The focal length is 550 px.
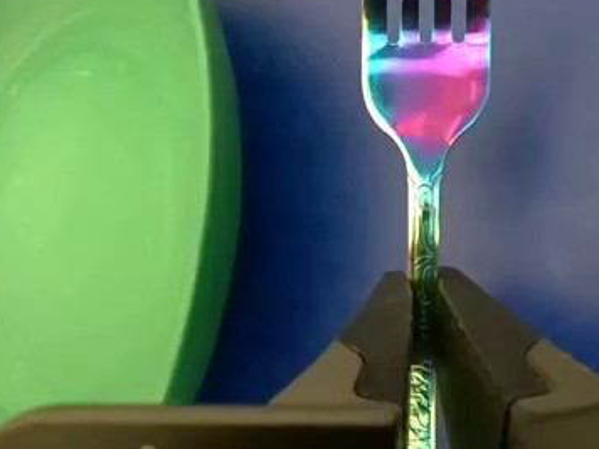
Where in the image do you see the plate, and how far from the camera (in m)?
(22, 214), 0.238 m

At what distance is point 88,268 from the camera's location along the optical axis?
0.209 m

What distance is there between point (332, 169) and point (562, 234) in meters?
0.065

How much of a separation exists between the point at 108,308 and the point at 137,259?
2.1 cm

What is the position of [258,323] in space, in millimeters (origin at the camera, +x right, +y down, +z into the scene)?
(-11, 29, 163)

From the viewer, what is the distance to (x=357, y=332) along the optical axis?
0.250 feet

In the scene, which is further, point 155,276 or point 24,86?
point 24,86

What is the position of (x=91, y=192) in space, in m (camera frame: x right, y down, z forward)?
(-0.077, -0.012, 0.214)

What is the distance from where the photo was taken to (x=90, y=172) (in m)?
0.216

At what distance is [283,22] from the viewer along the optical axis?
174mm

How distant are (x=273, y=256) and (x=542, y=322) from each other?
0.257ft

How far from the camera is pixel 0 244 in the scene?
0.802 feet

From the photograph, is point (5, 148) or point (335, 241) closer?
point (335, 241)

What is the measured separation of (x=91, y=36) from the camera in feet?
0.734

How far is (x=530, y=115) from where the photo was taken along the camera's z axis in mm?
122

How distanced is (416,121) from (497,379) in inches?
2.06

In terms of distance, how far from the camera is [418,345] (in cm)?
9.2

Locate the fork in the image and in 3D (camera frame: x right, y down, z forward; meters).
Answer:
[424,81], at (0.023, -0.027, 0.098)
